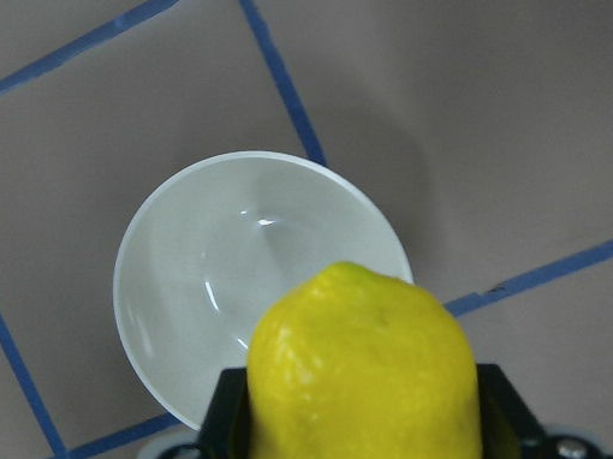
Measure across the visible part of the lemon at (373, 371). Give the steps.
Physical size ≈ 5.7 cm
Opposite edges: (248, 371), (475, 371)
Size in pixels = 475 - 248 = 227 px
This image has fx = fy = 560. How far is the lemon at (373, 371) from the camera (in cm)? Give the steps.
Distance = focal length * physical size / size in pixels = 560 * 5.7 / 227 = 14.1 cm
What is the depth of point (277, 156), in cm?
28.6
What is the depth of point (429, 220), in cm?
32.9
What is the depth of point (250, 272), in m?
0.344
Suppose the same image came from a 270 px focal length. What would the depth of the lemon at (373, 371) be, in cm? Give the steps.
Distance = focal length * physical size / size in pixels = 270 * 5.7 / 227 = 6.8 cm
